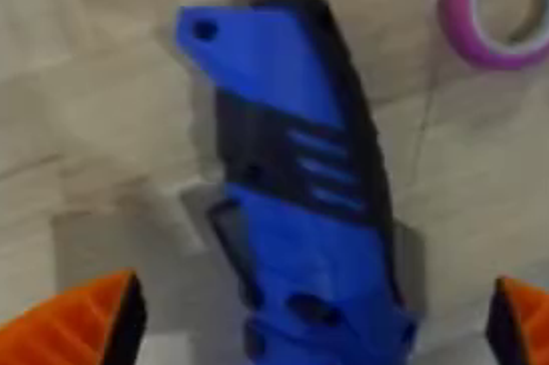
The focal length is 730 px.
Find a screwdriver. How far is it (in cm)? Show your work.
Position in the image: (313, 287)
Edge pixels: (246, 322), (401, 292)
Size in the image = √((401 - 246)² + (322 - 292)²) = 158 px
Physical size ≈ 4.9 cm
Depth = focal length × physical size / size in the image = 730 × 4.9 / 158 = 22.6 cm
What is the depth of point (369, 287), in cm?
21.9
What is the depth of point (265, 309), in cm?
22.4
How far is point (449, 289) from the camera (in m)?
0.272
